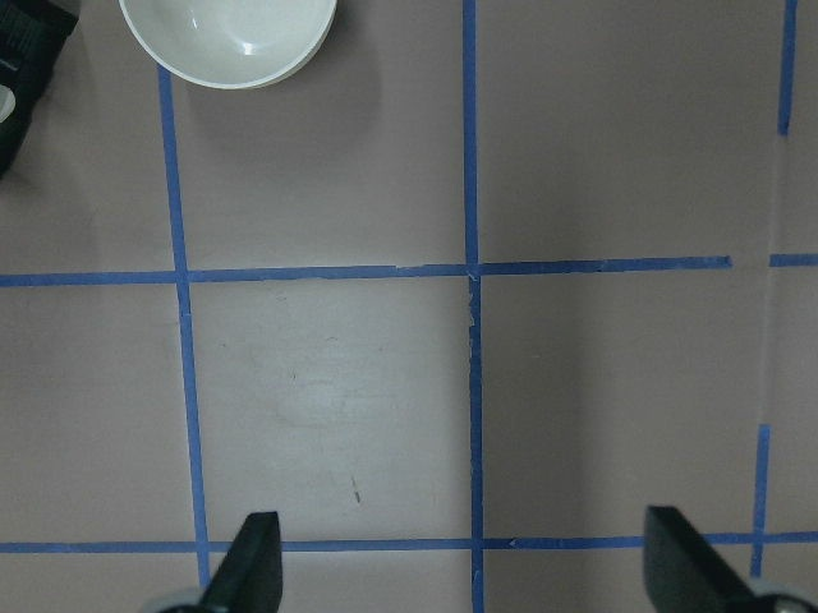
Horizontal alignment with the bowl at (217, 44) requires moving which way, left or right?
That's left.
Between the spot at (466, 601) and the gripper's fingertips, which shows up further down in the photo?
In the photo, the spot at (466, 601) appears further down.
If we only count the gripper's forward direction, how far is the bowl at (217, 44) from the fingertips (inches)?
12.8 in.
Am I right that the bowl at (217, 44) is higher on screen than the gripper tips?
Yes.
